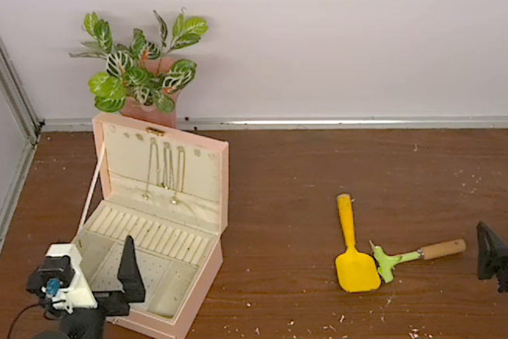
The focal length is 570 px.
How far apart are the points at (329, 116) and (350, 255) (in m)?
0.391
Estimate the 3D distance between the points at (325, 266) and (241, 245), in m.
0.158
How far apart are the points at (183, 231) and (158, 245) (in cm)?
4.8
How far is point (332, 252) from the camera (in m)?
1.026
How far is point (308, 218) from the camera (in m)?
1.092
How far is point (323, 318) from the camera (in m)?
0.955
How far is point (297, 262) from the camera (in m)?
1.020
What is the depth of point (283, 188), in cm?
113.0
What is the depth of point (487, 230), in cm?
79.4
